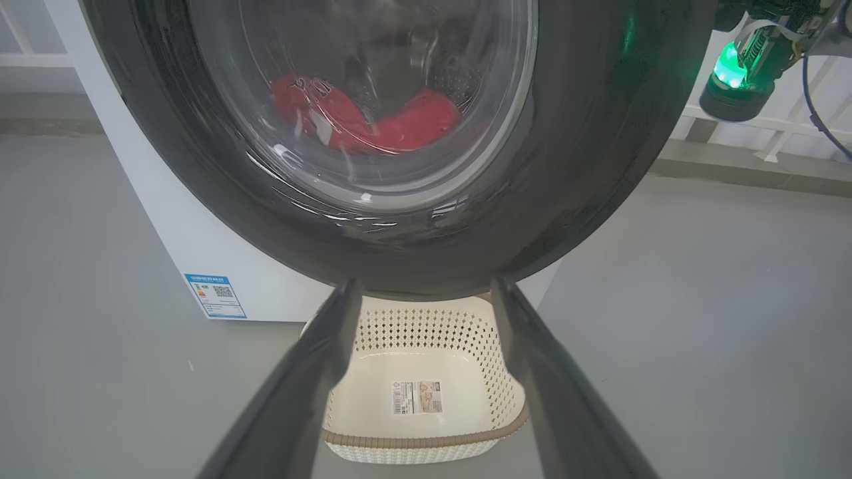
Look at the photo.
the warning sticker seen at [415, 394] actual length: 7.5cm
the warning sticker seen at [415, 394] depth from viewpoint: 50.4cm
